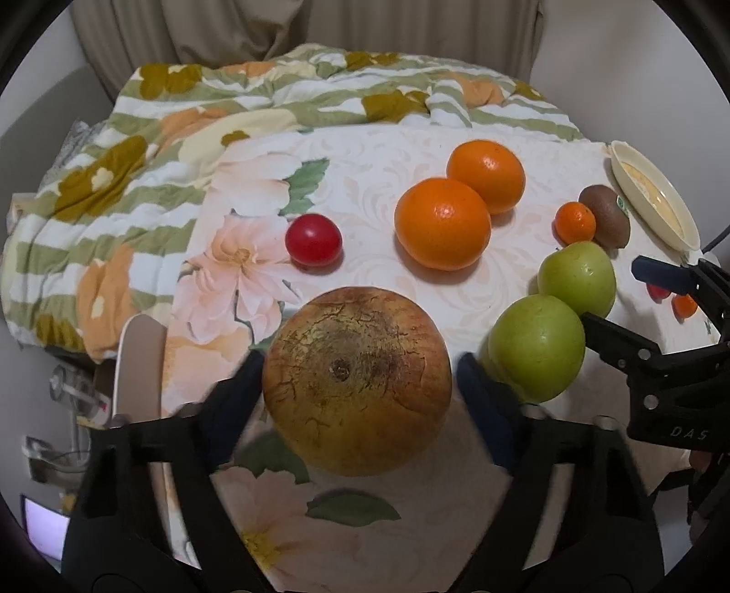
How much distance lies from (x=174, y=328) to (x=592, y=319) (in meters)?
0.238

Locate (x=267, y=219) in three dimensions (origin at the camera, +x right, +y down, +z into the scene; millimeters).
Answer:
(-68, -42, 188)

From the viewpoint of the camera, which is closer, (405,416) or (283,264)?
(405,416)

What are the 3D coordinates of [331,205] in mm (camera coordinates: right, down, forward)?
(-23, -52, 195)

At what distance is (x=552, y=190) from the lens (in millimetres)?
216

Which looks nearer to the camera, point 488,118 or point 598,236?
point 598,236

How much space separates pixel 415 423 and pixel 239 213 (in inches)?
7.18

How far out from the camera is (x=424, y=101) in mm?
589

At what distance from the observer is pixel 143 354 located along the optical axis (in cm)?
11.4

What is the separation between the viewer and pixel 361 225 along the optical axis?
0.610 ft

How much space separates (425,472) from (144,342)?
16.3 cm

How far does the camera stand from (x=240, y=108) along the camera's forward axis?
60.5 cm

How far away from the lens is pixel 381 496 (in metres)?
0.105

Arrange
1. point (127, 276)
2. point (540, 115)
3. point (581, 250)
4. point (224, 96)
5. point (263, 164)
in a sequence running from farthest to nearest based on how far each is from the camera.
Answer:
point (540, 115)
point (224, 96)
point (127, 276)
point (263, 164)
point (581, 250)

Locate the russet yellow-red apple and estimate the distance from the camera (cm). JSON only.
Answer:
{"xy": [356, 383], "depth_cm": 7.8}

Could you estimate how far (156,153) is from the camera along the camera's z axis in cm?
52.9

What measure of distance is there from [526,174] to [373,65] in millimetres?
895

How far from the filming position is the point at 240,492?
10.1 centimetres
